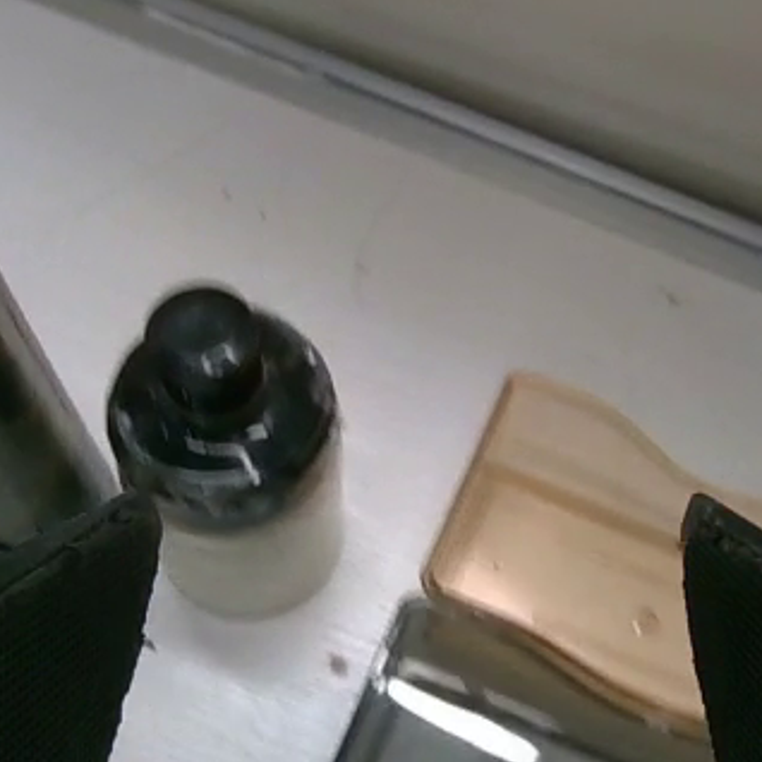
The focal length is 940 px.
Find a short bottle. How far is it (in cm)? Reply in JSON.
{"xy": [224, 403], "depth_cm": 22.4}
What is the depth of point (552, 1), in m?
0.394
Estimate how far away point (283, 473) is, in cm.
23.5
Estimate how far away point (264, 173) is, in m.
0.405
